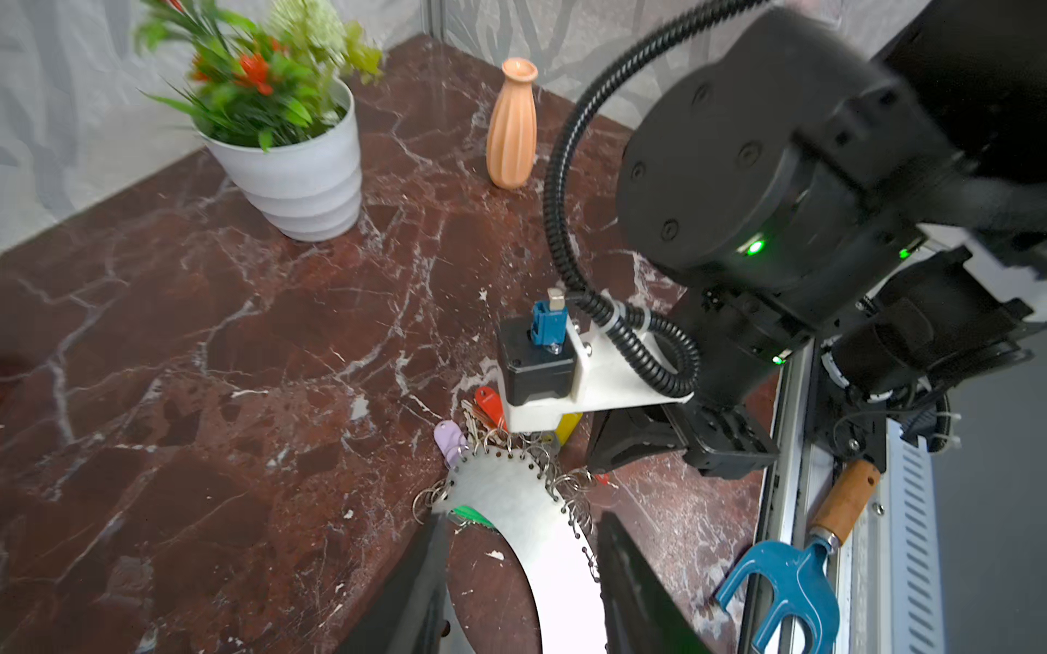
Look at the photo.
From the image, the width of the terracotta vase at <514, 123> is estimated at 5.2 cm.
